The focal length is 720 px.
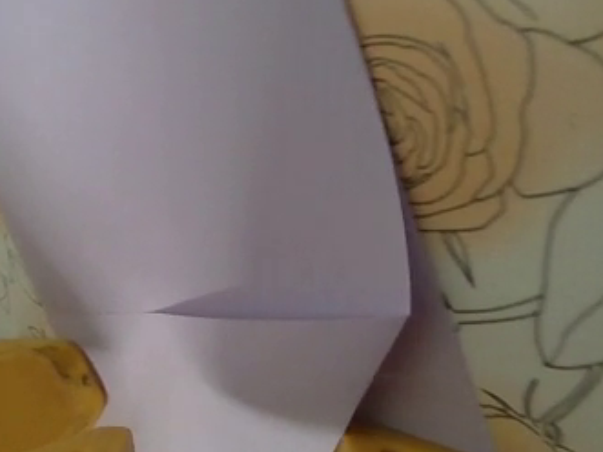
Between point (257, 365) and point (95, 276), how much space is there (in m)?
0.04

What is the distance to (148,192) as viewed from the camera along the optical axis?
10.3 cm

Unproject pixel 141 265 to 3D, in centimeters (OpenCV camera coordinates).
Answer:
(-2.6, 0.6, 11.2)

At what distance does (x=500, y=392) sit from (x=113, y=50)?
0.211 ft

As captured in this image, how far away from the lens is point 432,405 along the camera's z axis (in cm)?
8.3

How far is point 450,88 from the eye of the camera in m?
0.07

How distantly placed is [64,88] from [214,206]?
3.4 cm

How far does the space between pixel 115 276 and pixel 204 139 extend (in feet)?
0.13

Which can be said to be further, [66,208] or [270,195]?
[66,208]

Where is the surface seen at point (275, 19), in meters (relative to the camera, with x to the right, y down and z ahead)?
(-0.003, -0.022, 0.075)

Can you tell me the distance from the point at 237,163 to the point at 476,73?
34mm

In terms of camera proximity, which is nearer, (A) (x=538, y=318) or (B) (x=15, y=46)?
(A) (x=538, y=318)

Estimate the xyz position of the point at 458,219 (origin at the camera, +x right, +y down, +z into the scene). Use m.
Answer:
(0.015, -0.001, 0.071)

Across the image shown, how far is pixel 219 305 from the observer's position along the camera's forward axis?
0.10 meters

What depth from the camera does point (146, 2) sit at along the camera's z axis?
3.44 inches

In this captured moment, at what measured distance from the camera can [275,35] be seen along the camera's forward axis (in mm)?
76

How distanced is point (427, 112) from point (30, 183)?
8.5cm

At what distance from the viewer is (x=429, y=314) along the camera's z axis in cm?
7.8

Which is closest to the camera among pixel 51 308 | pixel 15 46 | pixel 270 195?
pixel 270 195

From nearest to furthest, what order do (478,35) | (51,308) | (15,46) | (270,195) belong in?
(478,35)
(270,195)
(15,46)
(51,308)

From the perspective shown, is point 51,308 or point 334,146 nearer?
point 334,146

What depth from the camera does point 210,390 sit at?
111 millimetres

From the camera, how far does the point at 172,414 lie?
0.403 feet
